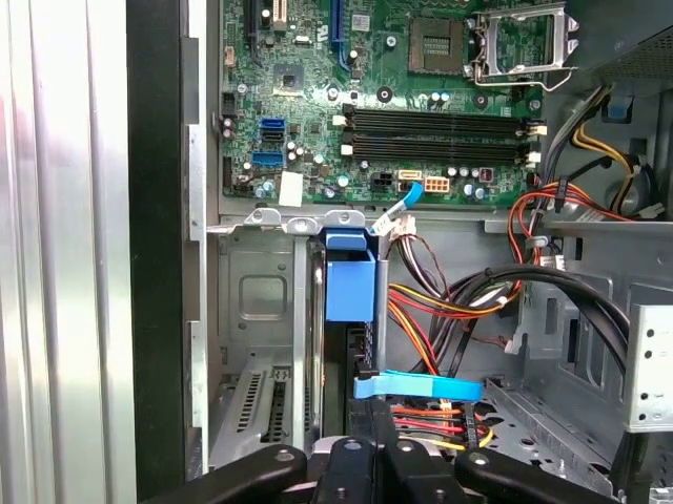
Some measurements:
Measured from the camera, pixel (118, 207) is 153 millimeters away.
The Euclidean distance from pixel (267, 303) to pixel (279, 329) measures 22 millimeters.
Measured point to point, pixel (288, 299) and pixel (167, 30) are 218 millimeters apart.
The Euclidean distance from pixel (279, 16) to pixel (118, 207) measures 211 millimeters.
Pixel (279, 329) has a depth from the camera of 335 millimeters.
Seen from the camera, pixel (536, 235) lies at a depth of 321 millimeters.
